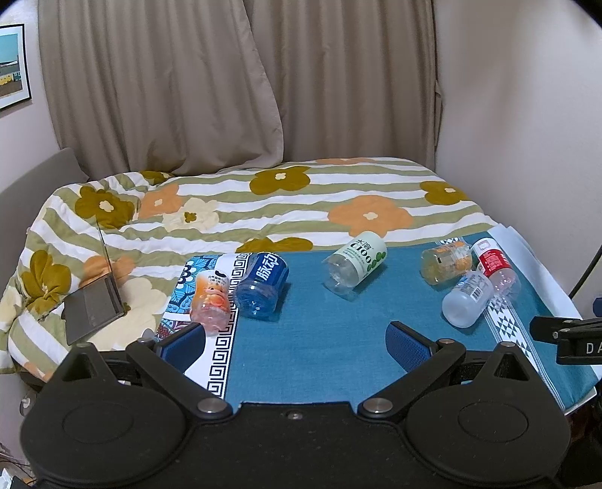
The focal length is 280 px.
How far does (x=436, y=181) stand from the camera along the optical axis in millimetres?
1153

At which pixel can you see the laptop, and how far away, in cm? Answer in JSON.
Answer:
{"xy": [94, 305], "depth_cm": 70.6}

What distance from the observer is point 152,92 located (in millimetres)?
1162

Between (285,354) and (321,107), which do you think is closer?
(285,354)

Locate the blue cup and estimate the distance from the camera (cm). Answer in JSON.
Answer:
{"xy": [262, 284], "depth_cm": 39.3}

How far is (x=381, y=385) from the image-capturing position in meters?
0.316

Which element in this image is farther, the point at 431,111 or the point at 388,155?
the point at 388,155

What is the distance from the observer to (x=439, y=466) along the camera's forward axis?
3.8cm

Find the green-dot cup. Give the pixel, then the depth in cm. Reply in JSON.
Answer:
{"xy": [356, 261], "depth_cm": 41.7}

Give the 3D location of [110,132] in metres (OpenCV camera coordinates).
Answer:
(-1.055, -0.737, 1.221)

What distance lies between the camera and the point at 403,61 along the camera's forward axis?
3.764 ft

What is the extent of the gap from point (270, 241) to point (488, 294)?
67.6cm

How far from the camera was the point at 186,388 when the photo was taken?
2.62 inches

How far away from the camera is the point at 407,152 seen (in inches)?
59.02

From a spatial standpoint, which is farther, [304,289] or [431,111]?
[431,111]

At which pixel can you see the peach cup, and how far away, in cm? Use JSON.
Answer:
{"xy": [211, 297], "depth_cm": 38.0}

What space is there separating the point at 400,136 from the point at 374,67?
443mm

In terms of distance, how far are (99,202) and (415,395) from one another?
4.611ft

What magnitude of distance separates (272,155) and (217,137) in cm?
32.5

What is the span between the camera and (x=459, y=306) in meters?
0.344

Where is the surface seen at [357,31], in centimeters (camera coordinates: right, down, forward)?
(31.6, -117.6, 105.3)
